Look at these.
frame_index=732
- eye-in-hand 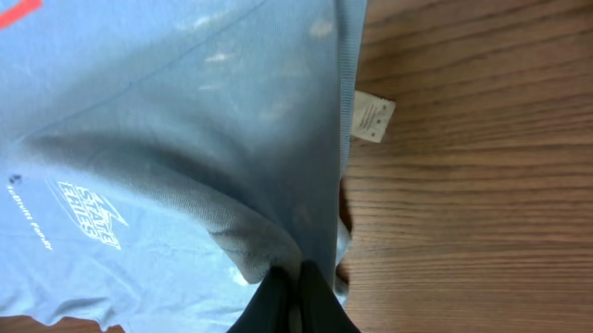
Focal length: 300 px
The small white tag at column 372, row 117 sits 18 cm from the camera.
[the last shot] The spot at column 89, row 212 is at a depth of 26 cm.
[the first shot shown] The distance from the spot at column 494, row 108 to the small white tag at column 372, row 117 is 6 cm.
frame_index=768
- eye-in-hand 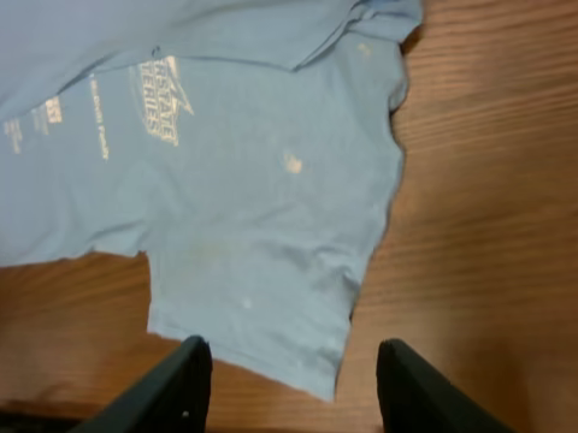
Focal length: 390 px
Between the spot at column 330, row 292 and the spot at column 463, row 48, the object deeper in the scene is the spot at column 330, row 292.
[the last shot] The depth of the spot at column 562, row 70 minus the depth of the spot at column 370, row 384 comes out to -8 cm.
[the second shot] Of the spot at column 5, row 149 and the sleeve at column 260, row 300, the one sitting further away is the spot at column 5, row 149.
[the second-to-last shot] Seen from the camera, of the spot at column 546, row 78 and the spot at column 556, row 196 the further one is the spot at column 556, row 196.
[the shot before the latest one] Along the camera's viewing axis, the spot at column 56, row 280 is 32 cm out.
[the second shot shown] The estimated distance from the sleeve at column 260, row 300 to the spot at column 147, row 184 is 16 cm.
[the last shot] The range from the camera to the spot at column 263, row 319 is 37 cm.
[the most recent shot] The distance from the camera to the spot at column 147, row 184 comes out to 39 cm.
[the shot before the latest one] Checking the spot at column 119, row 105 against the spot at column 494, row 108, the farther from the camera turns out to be the spot at column 119, row 105.
